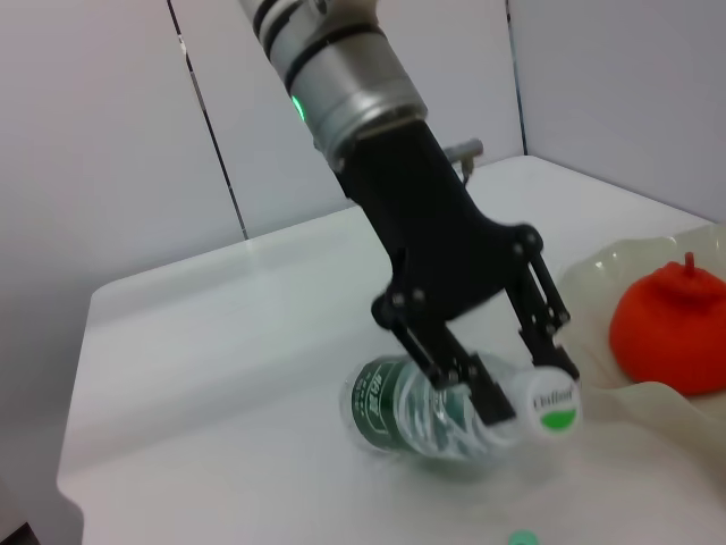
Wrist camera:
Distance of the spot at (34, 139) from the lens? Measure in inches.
30.3 in
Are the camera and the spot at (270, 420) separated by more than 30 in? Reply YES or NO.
NO
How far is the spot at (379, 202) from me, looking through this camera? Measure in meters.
0.307 m
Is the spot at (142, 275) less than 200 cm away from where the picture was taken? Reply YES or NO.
YES
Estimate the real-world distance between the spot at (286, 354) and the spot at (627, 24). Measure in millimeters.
450 mm
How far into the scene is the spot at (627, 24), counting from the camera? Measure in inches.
26.2 in
